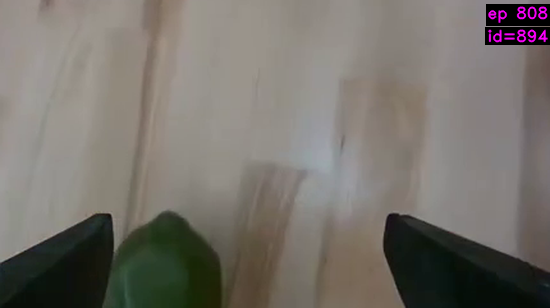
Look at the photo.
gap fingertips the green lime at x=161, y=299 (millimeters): 75
